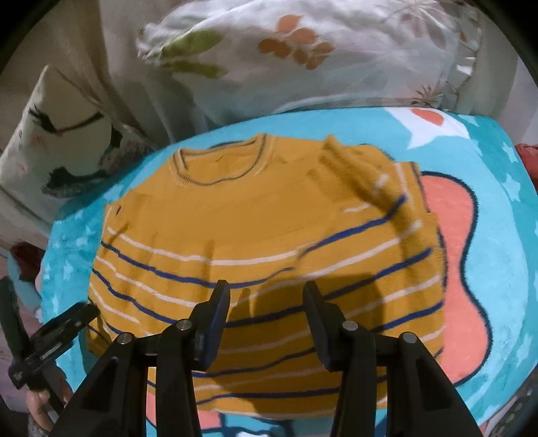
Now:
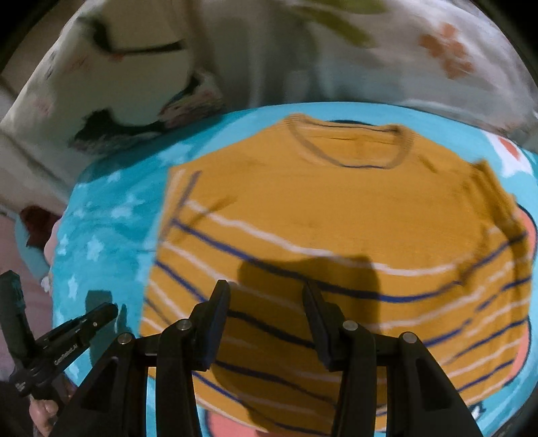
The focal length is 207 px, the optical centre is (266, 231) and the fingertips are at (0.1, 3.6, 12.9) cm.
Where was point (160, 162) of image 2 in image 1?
[105, 200]
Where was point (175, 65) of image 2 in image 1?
[101, 129]
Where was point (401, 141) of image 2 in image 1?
[256, 148]
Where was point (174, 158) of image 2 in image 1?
[113, 196]
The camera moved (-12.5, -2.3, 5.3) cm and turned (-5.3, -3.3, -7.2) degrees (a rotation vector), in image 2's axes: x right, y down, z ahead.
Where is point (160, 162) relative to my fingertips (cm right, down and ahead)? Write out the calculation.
Same point in image 1: (105, 200)
Lens distortion: too large to triangulate
Estimated depth ≈ 25.9 cm
Right of the camera ≈ -15.2 cm
Down from the camera ≈ -9.9 cm
From the fingertips = (right, down, depth) - fingertips = (-15.2, -9.9, 25.9) - (0.1, 3.6, 12.9) = (-15.3, -13.5, 13.0) cm
Would closing now pinch that exact spot? no
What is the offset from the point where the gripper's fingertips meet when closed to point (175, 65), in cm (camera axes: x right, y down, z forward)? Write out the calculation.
Same point in image 1: (101, 129)
Lens distortion: too large to triangulate
Estimated depth ≈ 15.7 cm
Right of the camera ≈ -10.1 cm
Down from the camera ≈ -18.4 cm
From the fingertips = (right, down, depth) - fingertips = (-10.1, -18.4, 15.7) - (0.1, 3.6, 12.9) = (-10.2, -22.0, 2.8) cm
Would closing now pinch that exact spot? no
